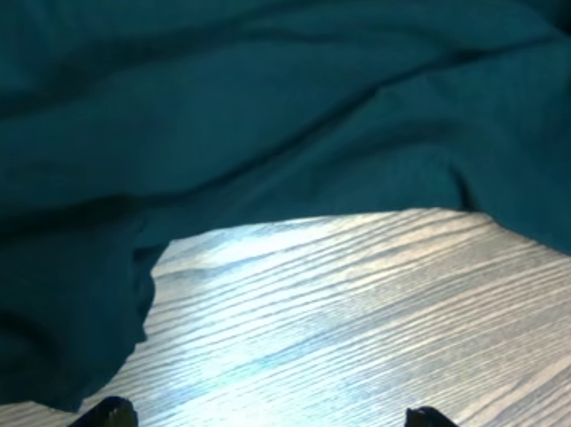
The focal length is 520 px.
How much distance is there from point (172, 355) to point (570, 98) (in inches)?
11.52

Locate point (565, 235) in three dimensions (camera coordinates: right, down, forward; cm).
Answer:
(18.4, 1.4, 34.5)

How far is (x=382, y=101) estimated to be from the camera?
308 millimetres

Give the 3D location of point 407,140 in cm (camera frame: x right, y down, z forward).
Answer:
(7.2, -4.3, 31.5)

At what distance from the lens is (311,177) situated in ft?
0.987

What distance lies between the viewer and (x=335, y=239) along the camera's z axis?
0.316 meters

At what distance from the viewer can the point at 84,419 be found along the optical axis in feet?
0.261

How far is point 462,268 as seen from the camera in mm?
343

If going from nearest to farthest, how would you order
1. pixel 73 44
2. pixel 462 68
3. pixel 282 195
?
pixel 73 44
pixel 282 195
pixel 462 68

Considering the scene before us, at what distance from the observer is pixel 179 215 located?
277 millimetres

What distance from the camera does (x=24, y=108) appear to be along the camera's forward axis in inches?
10.14

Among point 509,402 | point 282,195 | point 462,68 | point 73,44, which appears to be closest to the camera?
point 73,44

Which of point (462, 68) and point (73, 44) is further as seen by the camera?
point (462, 68)

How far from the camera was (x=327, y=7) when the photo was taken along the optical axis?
294mm

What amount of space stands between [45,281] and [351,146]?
0.182 metres

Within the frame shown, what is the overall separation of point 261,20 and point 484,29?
13.8 cm

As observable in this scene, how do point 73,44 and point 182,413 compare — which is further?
point 182,413

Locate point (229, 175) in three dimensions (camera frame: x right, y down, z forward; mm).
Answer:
(-31, -21, 288)

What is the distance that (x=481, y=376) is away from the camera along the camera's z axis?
35.6cm

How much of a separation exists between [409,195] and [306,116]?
3.10 inches

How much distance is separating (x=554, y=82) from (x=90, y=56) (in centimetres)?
27.4

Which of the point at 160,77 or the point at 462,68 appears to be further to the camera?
the point at 462,68

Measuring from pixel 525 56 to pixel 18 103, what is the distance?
288 mm
